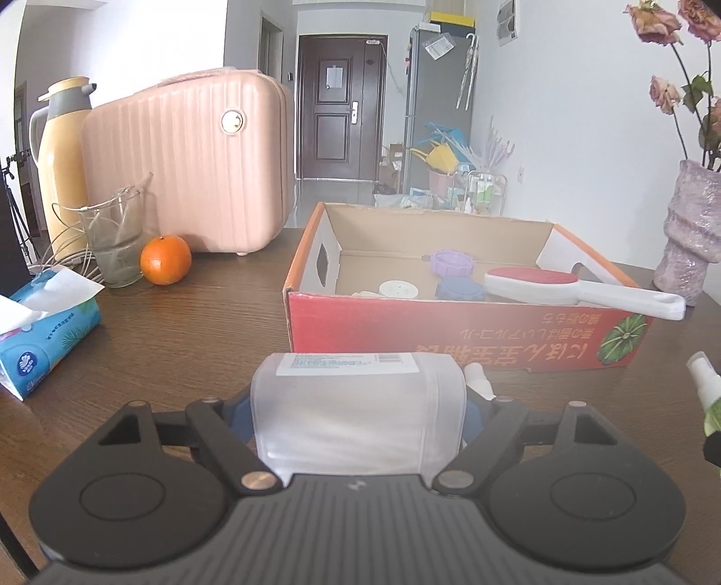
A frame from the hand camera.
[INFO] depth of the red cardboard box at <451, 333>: 8.7in
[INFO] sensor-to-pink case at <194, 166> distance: 13.5in
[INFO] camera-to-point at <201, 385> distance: 8.9in
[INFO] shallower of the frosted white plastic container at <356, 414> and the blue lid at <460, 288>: The frosted white plastic container
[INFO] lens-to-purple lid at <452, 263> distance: 14.9in
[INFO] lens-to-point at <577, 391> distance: 9.1in
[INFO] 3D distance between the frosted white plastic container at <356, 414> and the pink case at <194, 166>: 14.2in
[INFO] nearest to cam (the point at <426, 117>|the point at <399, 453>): The point at <399, 453>
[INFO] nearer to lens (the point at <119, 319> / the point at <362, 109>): The point at <119, 319>
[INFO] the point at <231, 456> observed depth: 2.6in
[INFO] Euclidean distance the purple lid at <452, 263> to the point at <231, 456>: 13.8in
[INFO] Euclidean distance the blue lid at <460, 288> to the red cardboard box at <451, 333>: 4.9in
